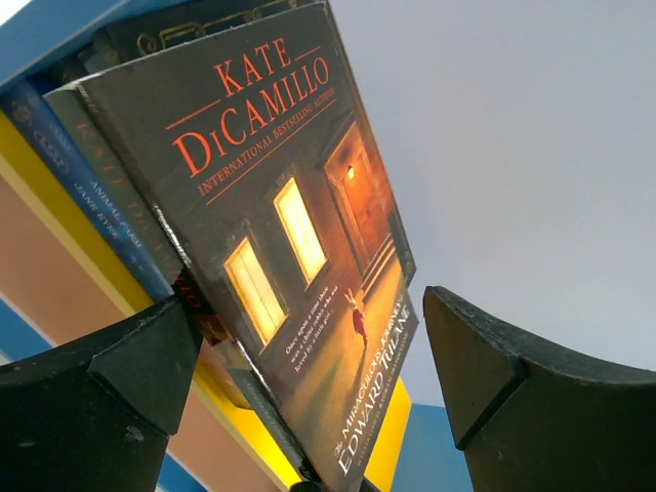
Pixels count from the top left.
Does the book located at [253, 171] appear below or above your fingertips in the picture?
Above.

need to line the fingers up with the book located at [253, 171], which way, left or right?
left

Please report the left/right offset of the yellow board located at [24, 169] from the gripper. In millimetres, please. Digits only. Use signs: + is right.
-125

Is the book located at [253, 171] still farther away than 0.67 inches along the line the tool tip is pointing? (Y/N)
Y.

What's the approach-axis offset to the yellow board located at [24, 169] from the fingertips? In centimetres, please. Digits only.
5.3

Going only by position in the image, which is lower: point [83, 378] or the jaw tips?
Point [83, 378].

